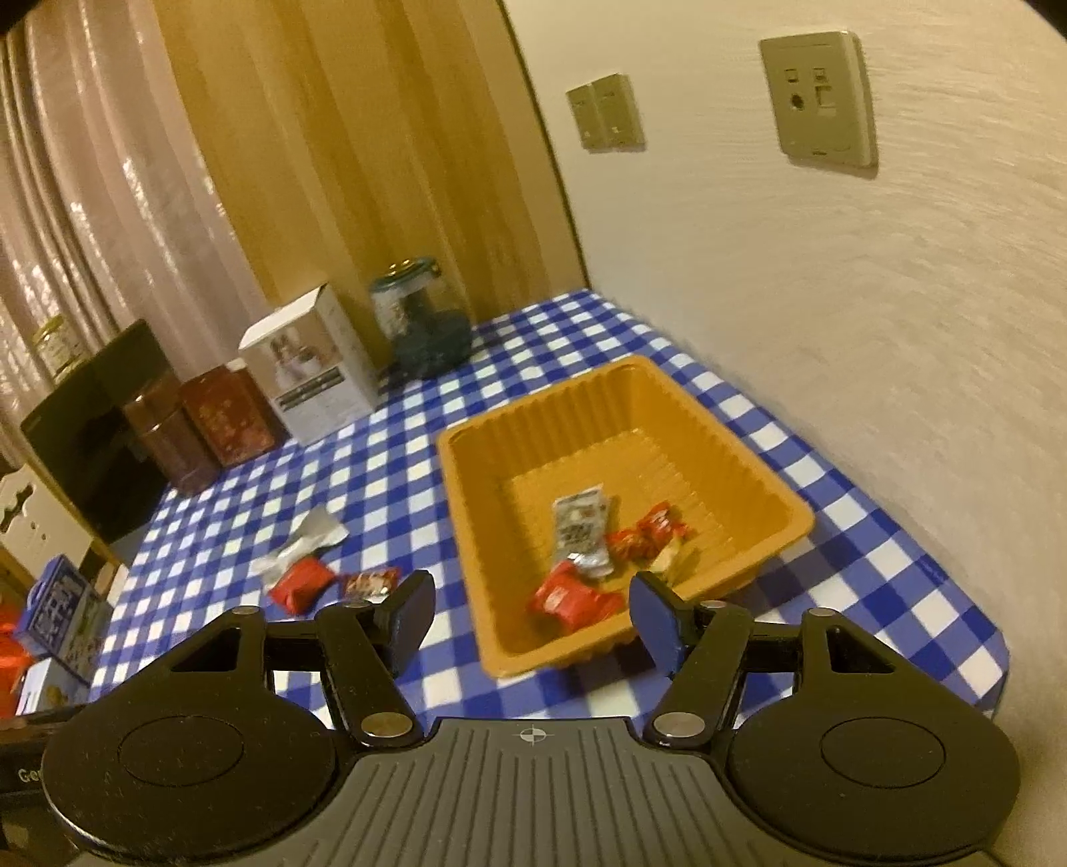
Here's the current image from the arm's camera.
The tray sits 49 cm from the camera.
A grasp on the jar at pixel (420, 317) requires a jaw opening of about 12 cm.
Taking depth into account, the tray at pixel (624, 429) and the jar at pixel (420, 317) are 35 cm apart.
